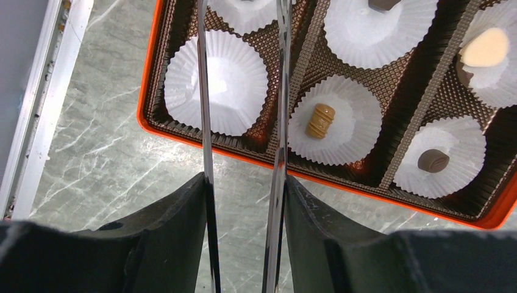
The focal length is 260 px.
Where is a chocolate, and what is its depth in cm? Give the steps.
Position in the image: (433, 160)
Endpoints: (429, 172), (437, 150)
Span in the image = sqrt((437 - 429)^2 + (172 - 150)^2) = 23 px
Physical span: about 2.3 cm
Distance from the camera = focal length * physical span / span in the image = 260 * 2.3 / 23 = 26.0 cm
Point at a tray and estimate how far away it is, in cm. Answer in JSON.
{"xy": [417, 88], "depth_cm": 21.1}
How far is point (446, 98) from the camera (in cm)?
24.0
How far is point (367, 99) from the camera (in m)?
0.227
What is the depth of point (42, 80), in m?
0.262
